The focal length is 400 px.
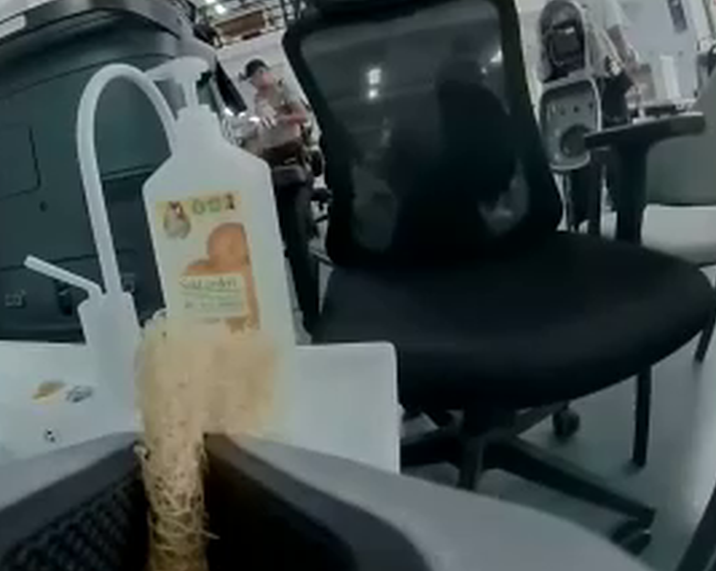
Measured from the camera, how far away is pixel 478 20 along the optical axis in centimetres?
82.9

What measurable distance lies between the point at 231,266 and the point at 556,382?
0.36 meters

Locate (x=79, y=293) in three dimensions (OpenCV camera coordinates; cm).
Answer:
(-45.3, 2.4, 56.3)

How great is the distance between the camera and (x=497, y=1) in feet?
2.69

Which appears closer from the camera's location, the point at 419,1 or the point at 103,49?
the point at 103,49

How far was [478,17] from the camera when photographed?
2.716 feet

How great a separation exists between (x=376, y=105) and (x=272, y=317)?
0.70 meters

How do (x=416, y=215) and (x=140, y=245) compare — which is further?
(x=416, y=215)

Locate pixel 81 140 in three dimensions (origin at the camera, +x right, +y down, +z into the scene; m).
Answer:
(-0.236, -0.129, 0.284)

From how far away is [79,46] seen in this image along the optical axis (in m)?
0.46

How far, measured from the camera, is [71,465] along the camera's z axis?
0.231 feet

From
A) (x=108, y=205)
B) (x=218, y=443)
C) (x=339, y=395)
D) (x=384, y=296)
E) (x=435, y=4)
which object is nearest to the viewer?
(x=218, y=443)

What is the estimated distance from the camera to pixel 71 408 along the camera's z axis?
350 millimetres

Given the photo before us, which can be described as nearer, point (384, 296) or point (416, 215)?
point (384, 296)

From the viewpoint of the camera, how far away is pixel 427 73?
2.793ft

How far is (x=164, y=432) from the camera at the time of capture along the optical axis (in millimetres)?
91

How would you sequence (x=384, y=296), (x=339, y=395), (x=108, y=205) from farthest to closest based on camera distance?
(x=384, y=296), (x=108, y=205), (x=339, y=395)

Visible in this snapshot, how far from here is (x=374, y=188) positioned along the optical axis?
879 mm

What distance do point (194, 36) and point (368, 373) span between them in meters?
0.68

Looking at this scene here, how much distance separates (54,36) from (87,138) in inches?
14.51

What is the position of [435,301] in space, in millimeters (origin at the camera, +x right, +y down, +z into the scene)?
(115, 24, 636)

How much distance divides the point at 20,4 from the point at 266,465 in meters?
2.42

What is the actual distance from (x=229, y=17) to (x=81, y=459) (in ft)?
22.14
